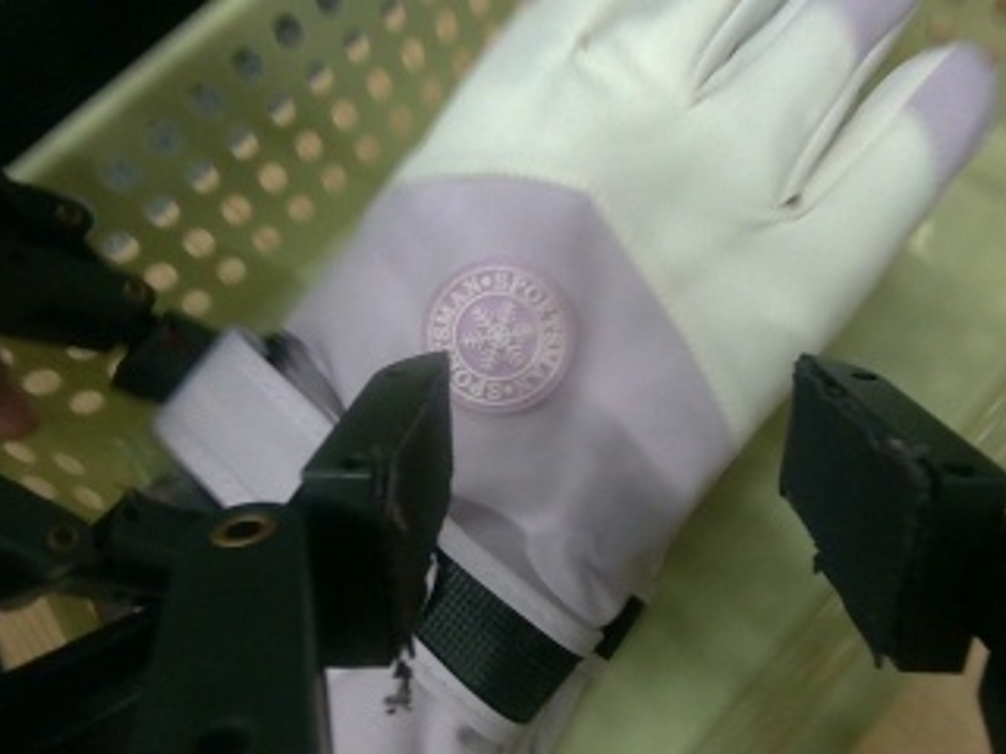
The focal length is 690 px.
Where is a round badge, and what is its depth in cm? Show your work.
Location: (501, 318)
Opposite edges: (425, 337), (570, 337)
Size in pixels = 570 - 425 = 145 px
Physical size ≈ 2.5 cm
Depth = focal length × physical size / size in pixels = 690 × 2.5 / 145 = 11.9 cm
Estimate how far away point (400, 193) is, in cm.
14.1
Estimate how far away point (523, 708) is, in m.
0.100
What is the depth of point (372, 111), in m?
0.221
